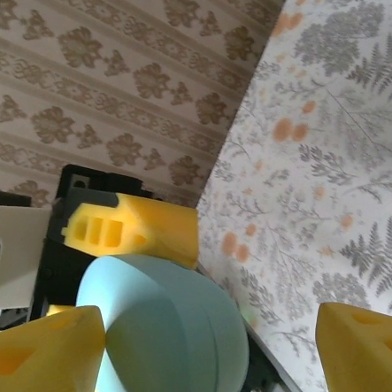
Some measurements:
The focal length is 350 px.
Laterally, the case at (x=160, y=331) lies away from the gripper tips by 1.2cm left.
